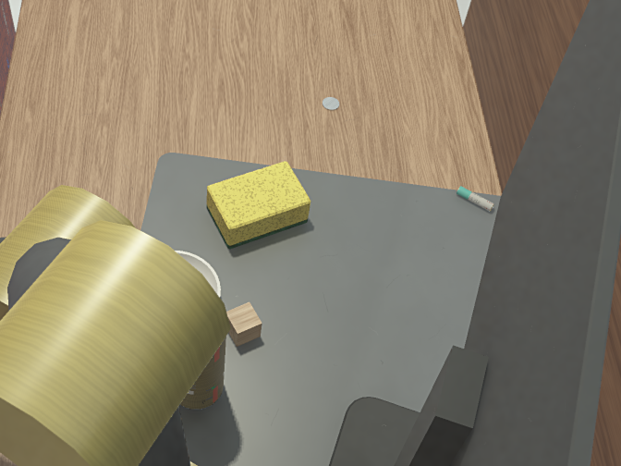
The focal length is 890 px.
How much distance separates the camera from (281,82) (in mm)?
1136

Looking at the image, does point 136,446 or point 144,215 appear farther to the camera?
point 144,215

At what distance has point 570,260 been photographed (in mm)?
446

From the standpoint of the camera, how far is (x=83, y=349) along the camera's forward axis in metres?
0.404

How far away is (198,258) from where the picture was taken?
93.8cm

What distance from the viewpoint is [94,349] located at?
40.6cm

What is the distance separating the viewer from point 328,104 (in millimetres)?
1119

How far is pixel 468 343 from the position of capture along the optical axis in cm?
77.0

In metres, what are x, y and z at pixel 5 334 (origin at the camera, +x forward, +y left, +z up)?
(0.413, 0.143, -0.047)

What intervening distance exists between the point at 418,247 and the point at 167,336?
0.608m

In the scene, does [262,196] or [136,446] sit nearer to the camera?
[136,446]

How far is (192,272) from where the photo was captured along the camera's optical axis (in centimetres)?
44.4

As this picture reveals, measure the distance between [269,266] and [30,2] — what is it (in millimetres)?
518

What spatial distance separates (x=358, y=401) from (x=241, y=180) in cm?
27.6

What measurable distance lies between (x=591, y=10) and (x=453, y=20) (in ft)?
1.941

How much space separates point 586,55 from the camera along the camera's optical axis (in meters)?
0.618

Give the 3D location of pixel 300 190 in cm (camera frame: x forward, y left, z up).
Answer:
(98.4, 1.1, 4.7)

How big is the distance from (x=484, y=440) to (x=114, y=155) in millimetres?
646

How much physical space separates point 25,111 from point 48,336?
0.722 meters

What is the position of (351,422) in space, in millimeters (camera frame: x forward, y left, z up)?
(863, -40, -182)
